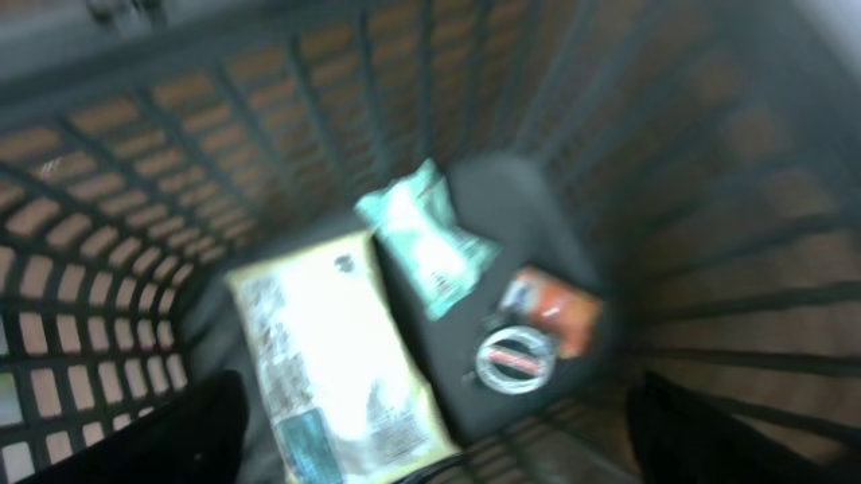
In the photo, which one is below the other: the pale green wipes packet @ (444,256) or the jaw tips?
the jaw tips

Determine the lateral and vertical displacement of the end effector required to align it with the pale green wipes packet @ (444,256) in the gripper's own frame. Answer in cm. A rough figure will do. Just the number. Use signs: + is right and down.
[1, 10]

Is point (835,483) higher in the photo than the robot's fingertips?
no

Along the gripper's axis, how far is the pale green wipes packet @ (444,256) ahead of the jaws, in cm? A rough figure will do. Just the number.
26

